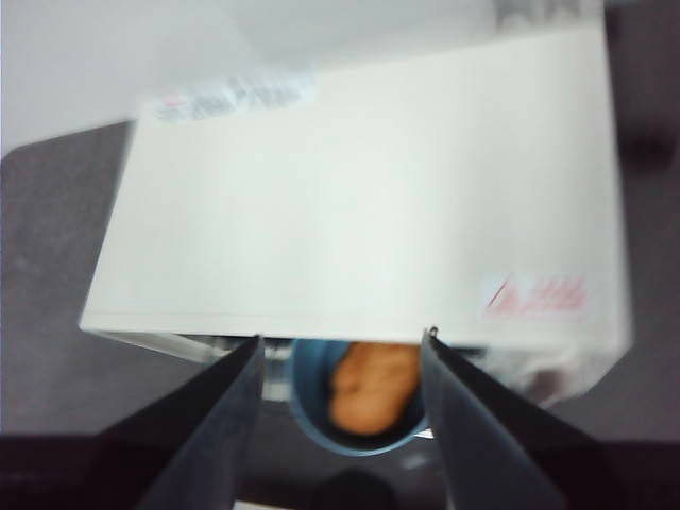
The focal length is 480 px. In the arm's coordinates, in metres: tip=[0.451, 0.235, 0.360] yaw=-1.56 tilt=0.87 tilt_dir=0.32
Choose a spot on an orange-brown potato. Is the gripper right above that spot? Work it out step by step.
Orange-brown potato: pixel (371, 387)
Where the gripper would land: (434, 411)
Offset right in the picture ≈ -0.053 m
Offset up in the picture ≈ 0.026 m
Picture right, in the arm's axes = (cos(yaw), sin(yaw)) = (cos(-1.56), sin(-1.56)) = (0.011, -1.000)
Picture up, in the arm's axes = (-sin(yaw), cos(yaw)) = (1.000, 0.011)
Move = offset right · picture right + offset up · picture up = -0.053 · (0.011, -1.000) + 0.026 · (1.000, 0.011) = (0.025, 0.053) m
New position = tip + move = (0.451, 0.235) + (0.025, 0.053) = (0.476, 0.288) m
Distance to move = √(0.025² + 0.053²) = 0.059 m
Lined up (within 0.02 m)? 0.059 ≥ 0.02, so no
